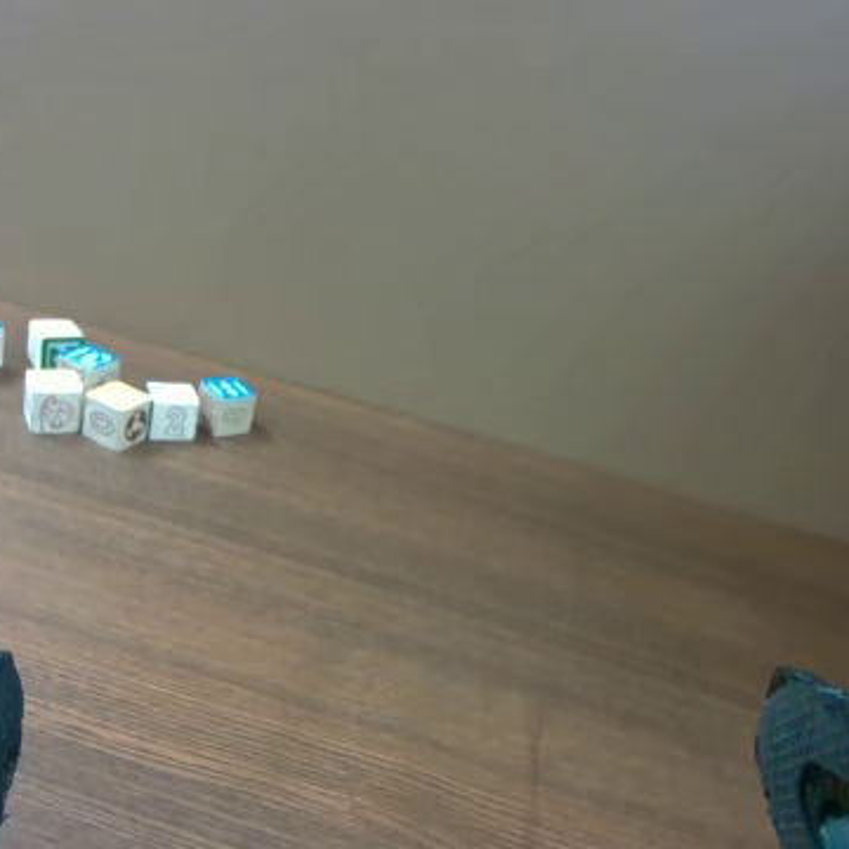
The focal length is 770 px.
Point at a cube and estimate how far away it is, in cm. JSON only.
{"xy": [119, 404], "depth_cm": 47.2}
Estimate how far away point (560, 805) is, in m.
0.32
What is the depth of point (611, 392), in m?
0.62
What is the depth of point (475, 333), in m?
0.61
